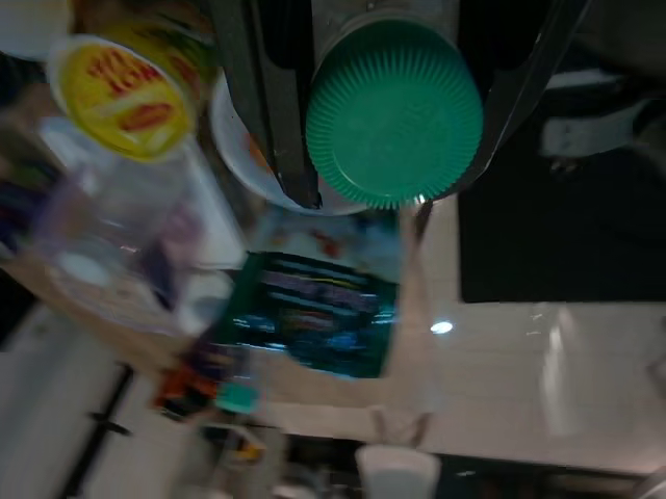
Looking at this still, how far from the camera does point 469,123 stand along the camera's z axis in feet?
0.22

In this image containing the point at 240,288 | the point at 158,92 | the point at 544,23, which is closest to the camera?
the point at 544,23

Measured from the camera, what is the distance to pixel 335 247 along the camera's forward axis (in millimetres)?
342

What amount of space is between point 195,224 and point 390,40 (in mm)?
339

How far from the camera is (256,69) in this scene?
6.4cm

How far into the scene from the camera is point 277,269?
13.19 inches

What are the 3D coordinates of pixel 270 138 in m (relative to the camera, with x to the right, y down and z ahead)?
(-0.011, -0.022, 0.075)

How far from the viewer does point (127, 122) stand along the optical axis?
253mm

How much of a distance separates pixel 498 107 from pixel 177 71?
0.22 m

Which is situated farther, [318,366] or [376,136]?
[318,366]

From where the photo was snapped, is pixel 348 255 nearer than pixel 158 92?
No

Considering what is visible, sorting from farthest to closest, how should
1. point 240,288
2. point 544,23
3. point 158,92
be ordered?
point 240,288 → point 158,92 → point 544,23

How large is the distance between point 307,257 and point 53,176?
0.919ft

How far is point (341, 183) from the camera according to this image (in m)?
0.07

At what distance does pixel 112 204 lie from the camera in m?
0.28

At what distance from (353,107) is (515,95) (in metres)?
0.03

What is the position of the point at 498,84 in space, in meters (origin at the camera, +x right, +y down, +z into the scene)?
(0.027, -0.028, 0.066)

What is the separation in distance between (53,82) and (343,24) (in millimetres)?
242

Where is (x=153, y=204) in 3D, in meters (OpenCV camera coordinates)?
(-0.128, -0.037, 0.293)

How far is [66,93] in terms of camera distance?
23.9 cm

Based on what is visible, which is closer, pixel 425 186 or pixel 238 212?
pixel 425 186

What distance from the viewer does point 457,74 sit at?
0.06 meters

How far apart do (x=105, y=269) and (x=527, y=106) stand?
26.0cm
